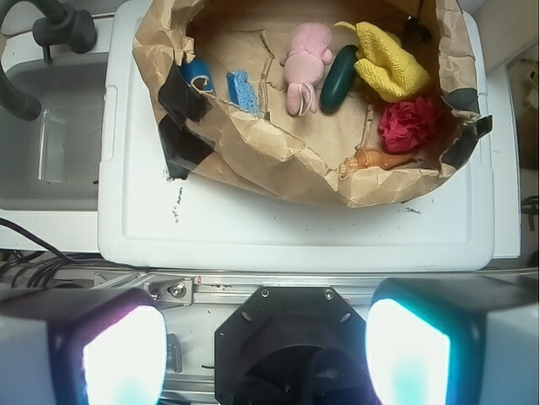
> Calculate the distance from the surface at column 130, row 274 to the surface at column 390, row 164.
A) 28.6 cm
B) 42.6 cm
A
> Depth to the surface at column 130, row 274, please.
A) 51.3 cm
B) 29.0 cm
B
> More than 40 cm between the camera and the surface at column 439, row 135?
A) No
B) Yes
A
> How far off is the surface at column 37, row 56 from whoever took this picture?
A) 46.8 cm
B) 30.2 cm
B
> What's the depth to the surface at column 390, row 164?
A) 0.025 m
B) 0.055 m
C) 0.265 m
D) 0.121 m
C
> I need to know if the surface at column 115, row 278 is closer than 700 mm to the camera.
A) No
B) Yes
B
